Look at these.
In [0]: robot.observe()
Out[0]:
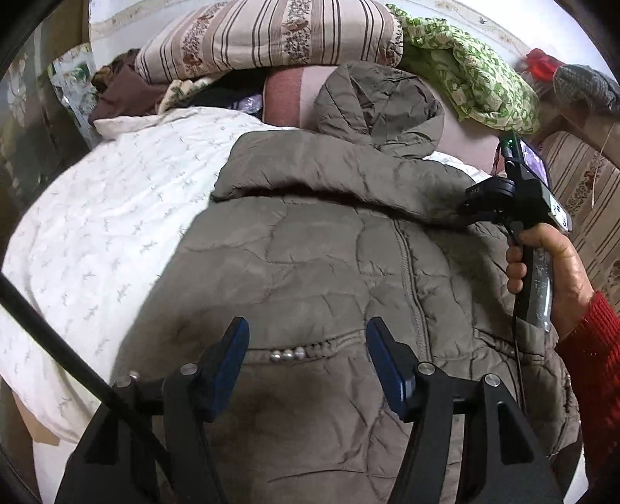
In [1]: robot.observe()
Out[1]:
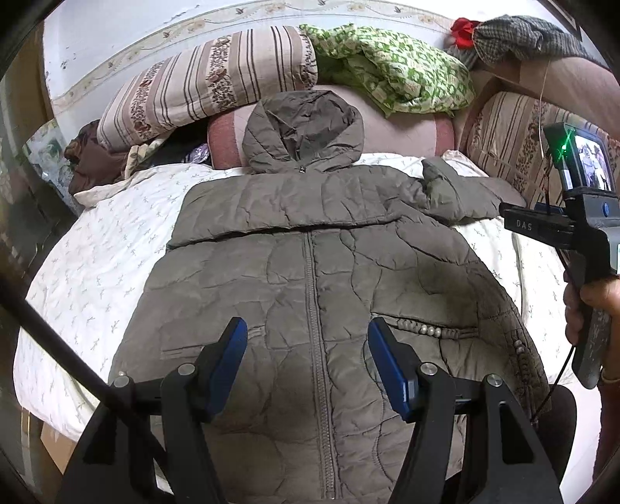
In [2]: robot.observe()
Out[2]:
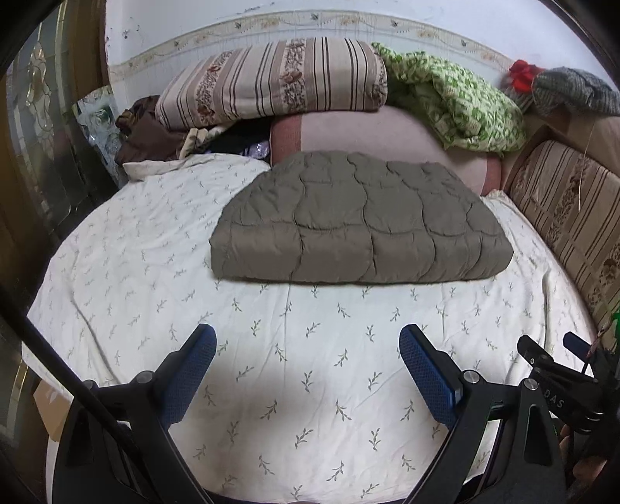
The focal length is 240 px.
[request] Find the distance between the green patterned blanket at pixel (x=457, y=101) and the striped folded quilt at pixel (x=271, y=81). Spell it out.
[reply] fifty-two centimetres
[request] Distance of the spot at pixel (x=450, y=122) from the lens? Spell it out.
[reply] fifty-two centimetres
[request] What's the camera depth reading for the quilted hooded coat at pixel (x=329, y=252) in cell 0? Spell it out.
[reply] twenty-five centimetres
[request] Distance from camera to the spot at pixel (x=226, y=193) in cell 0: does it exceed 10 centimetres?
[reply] yep
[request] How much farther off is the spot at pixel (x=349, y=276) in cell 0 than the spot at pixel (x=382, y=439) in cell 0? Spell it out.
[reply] ten centimetres
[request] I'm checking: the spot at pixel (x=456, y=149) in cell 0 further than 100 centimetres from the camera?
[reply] nope
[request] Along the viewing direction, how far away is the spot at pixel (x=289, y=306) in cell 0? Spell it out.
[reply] twenty centimetres
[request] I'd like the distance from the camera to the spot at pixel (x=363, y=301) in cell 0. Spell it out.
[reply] twenty-one centimetres
